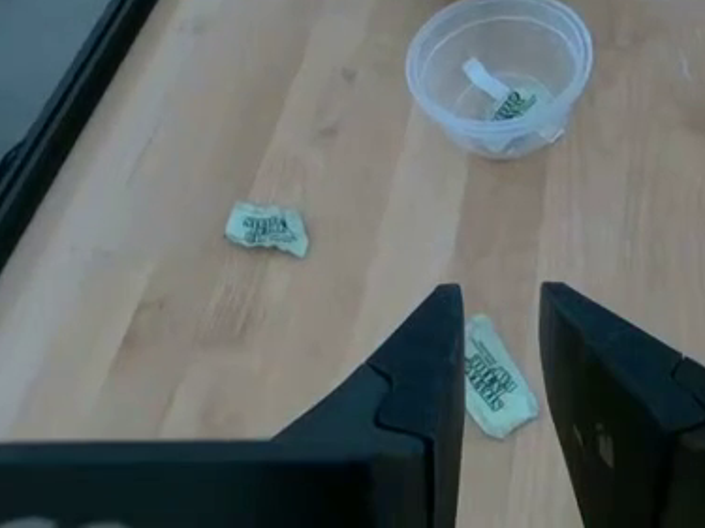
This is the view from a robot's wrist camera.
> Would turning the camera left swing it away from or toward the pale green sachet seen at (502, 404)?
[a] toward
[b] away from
b
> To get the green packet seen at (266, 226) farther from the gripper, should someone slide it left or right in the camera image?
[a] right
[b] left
b
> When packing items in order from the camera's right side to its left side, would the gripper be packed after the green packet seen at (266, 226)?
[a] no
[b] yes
a
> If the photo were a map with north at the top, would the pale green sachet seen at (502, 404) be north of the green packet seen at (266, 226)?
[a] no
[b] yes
a
